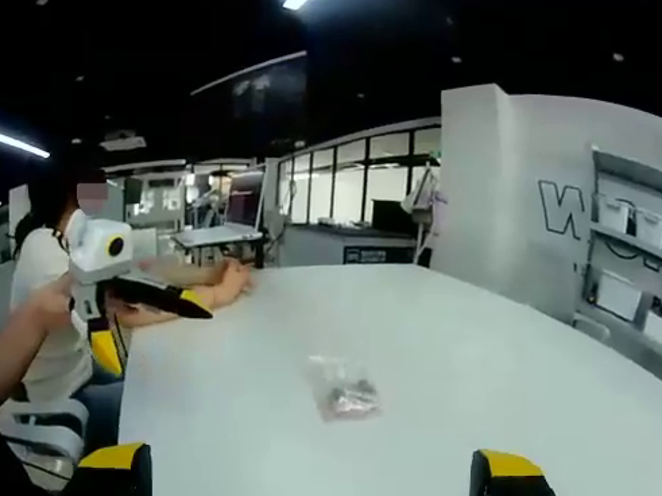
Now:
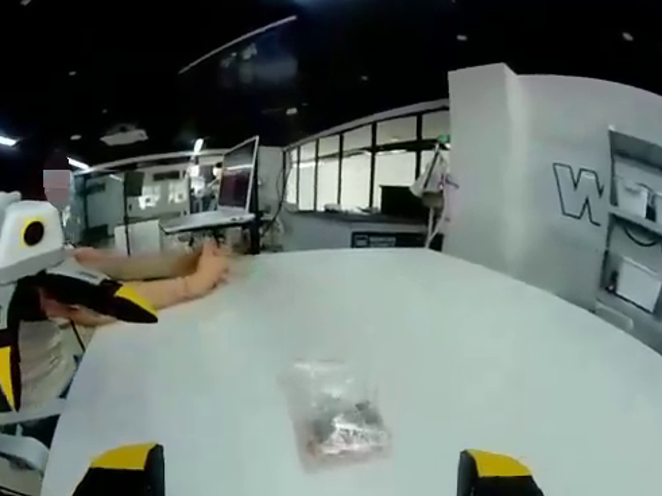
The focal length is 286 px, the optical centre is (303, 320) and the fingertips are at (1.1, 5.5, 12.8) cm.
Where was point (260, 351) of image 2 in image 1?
[285, 349]
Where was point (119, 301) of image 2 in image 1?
[182, 302]
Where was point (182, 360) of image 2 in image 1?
[223, 355]
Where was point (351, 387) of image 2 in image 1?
[357, 373]
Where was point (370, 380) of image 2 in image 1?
[373, 373]
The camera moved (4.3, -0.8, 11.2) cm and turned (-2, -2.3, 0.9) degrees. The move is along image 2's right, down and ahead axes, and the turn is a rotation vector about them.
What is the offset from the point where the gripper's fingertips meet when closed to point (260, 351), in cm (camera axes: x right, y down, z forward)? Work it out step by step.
Same point in image 1: (285, 349)
Lens distortion: small
With the camera's turn undone = (285, 349) rotated by (2, 2.3, -0.9) degrees = (297, 339)
Parallax in x = 297 - 260 = 37 px
Pixels from centre = 297 - 303 = -6 px
Depth = (focal length × move right - pixels from centre × move ahead) / parallax = (286 × 4.3 - (-6) × 11.2) / 37 = (1229.8 - (-67.2)) / 37 = 1297 / 37 = 35.1 cm
Right of the camera = (x - centre x) × depth / focal length = (260 - 303) × 35.1 / 286 = -5.3 cm
Down from the camera = (y - centre y) × depth / focal length = (351 - 320) × 35.1 / 286 = 3.8 cm
Offset = (right, down, depth) - fingertips = (-5.3, 3.8, 35.1) - (1.1, 5.5, 12.8) = (-6.4, -1.7, 22.3) cm
Would the fingertips close on that exact spot? no
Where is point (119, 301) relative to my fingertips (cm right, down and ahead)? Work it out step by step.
Same point in image 1: (182, 302)
Lens distortion: too large to triangulate
Estimated depth ≈ 25.3 cm
Right of the camera ≈ -19.2 cm
Down from the camera ≈ -2.1 cm
Offset = (right, down, depth) - fingertips = (-19.2, -2.1, 25.3) - (1.1, 5.5, 12.8) = (-20.3, -7.6, 12.5) cm
Would the fingertips close on that exact spot? no
